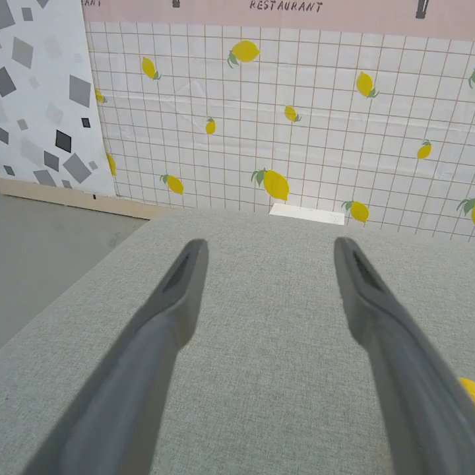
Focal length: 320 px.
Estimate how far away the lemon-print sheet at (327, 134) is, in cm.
81.6
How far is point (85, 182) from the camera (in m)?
1.08
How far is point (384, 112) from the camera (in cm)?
79.4
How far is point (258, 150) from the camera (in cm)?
91.3
